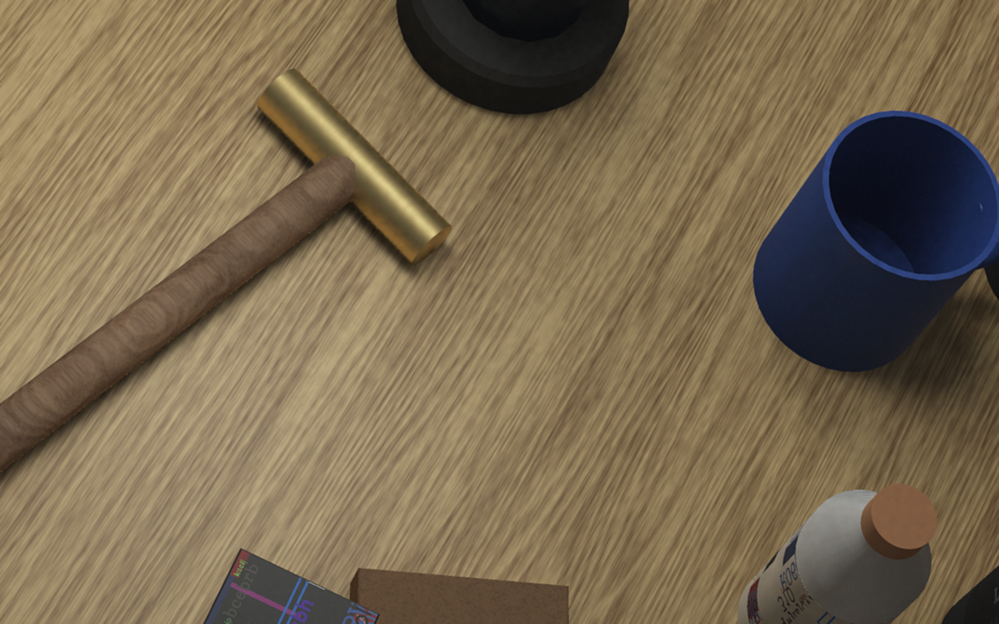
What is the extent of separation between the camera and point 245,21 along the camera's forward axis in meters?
1.372

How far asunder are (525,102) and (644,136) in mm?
68

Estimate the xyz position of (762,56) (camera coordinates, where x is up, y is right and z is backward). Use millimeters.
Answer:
(134, 138, -1437)

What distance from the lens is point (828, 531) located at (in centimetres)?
120.2

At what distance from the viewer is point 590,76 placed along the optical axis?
137.6 cm

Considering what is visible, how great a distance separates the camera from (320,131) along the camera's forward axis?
4.351 feet

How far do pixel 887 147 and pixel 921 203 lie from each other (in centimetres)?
4.3

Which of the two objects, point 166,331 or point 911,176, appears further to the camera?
point 911,176

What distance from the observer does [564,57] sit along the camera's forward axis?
4.480 feet

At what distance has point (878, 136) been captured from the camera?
1.329 m

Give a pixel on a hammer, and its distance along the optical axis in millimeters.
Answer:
(233, 259), 1285 millimeters

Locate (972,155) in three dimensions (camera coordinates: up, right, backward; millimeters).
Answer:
(75, 226, -1315)

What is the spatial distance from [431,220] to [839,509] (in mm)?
250

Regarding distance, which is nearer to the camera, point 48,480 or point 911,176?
point 48,480

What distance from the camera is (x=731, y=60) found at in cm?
143.1

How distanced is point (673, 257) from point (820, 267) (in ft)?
0.310

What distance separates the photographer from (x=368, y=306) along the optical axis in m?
1.320
